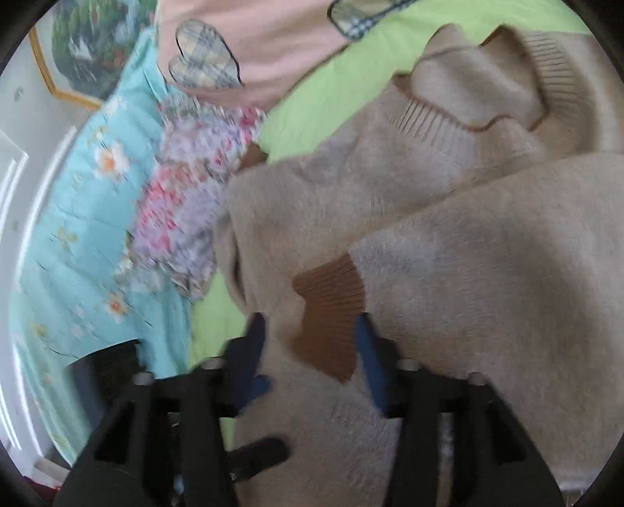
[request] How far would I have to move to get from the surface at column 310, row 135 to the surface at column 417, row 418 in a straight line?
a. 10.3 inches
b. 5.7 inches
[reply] a. 10.3 inches
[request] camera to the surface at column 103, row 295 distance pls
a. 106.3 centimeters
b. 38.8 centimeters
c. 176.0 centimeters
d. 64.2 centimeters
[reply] b. 38.8 centimeters
